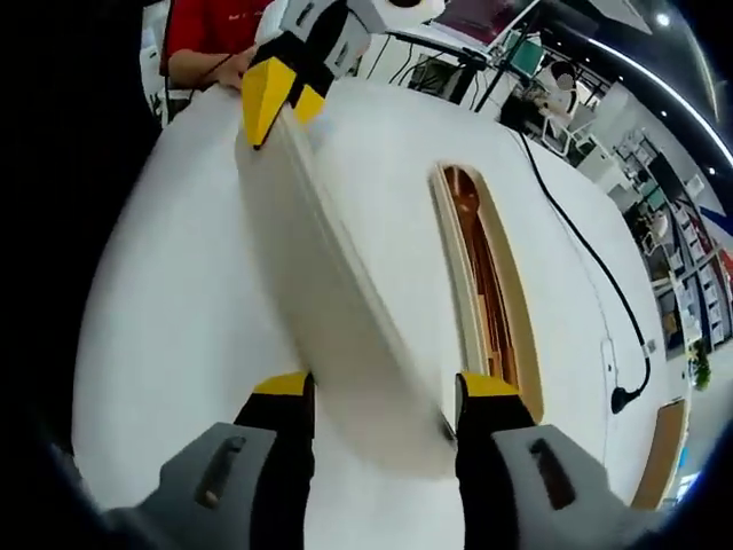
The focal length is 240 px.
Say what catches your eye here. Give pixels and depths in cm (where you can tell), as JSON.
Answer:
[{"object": "lid", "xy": [331, 297], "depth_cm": 9.7}, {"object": "cable", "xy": [611, 280]}]

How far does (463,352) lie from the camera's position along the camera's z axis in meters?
0.150

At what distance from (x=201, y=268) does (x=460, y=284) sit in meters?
0.183

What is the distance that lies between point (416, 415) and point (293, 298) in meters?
0.077

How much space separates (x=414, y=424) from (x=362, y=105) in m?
0.345

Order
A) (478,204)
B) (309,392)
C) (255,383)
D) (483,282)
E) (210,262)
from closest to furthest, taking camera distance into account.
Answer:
(309,392) < (255,383) < (210,262) < (483,282) < (478,204)

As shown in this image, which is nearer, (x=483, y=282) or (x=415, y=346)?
(x=415, y=346)

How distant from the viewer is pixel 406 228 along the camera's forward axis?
0.614ft

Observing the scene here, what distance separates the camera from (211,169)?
6.67 inches

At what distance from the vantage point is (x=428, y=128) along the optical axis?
28.6 centimetres

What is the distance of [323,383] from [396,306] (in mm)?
71

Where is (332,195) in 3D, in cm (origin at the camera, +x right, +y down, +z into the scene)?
(-3.8, -5.8, 18.6)

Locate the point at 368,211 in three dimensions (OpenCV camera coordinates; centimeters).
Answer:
(-0.9, -4.4, 18.7)

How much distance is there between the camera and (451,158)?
261 mm

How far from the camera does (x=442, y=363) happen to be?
143 millimetres

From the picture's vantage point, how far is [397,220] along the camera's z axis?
0.621 feet

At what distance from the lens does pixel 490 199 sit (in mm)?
202

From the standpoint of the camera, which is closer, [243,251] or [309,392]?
[309,392]
